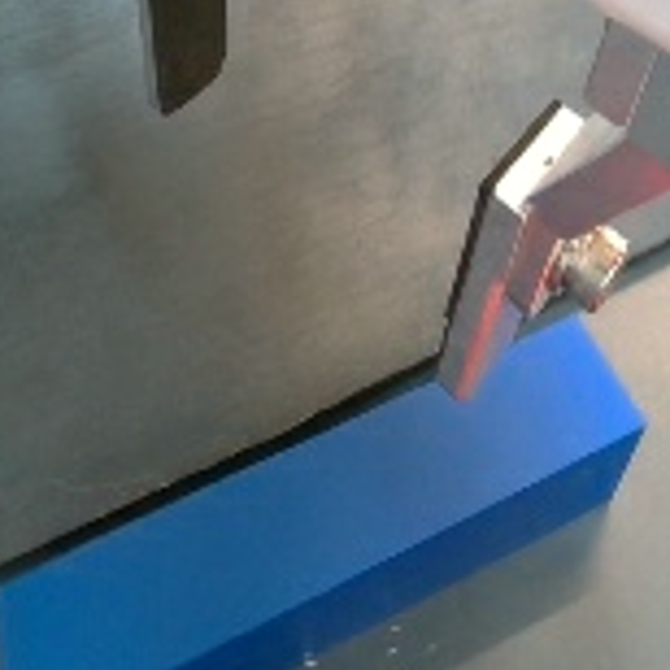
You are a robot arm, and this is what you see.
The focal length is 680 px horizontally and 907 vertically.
1. If you measured straight from the spot at pixel (306, 28) to the spot at pixel (537, 254) with a ruler, what would you get in centimeters?
15.6 centimeters
2. If you measured straight from the spot at pixel (537, 80) to the spot at pixel (358, 345) with a ruler, what would you get in centimeters?
10.7 centimeters
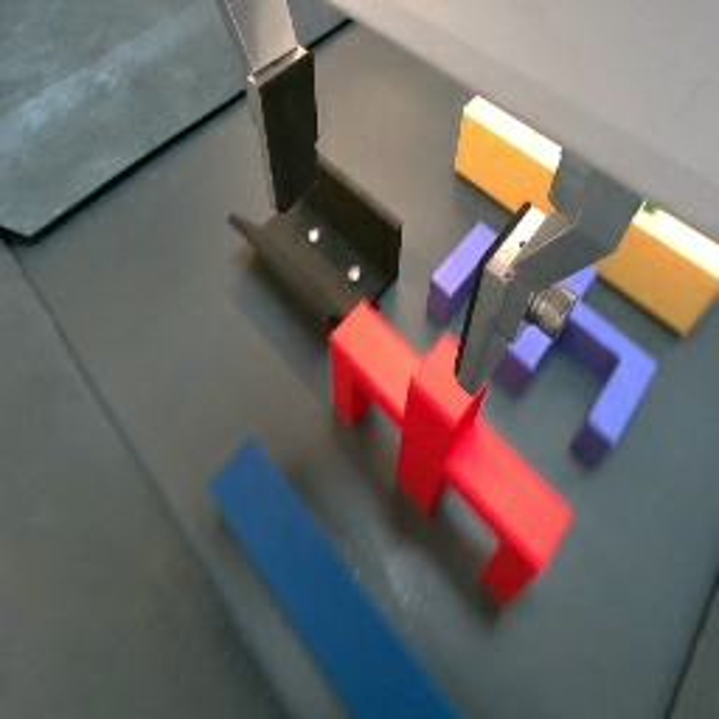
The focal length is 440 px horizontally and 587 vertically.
3. If you measured straight from the spot at pixel (388, 605) to the spot at pixel (290, 692) with a ruler, what would you get in centimeters?
7.0 centimeters
4. If you measured straight from the spot at pixel (122, 133) to the spot at pixel (82, 599) with a ruler, what would you get in centimeters?
35.5 centimeters
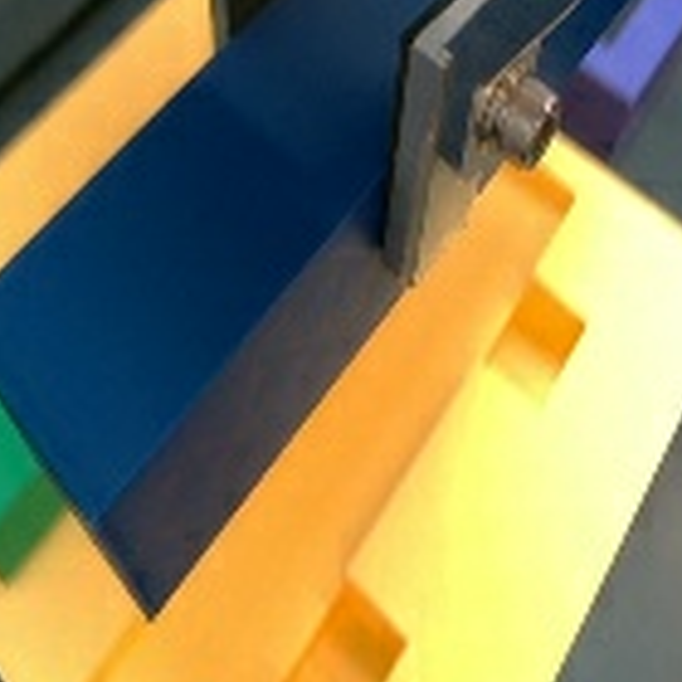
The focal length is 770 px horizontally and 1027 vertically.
5. If you measured straight from the spot at pixel (153, 36) to the spot at pixel (158, 138) with a ruler, what would you get in centimeters?
19.4 centimeters
6. If you measured straight from the spot at pixel (474, 474) to the spot at pixel (431, 333) with a ruler, what would you get in centimeters?
4.5 centimeters
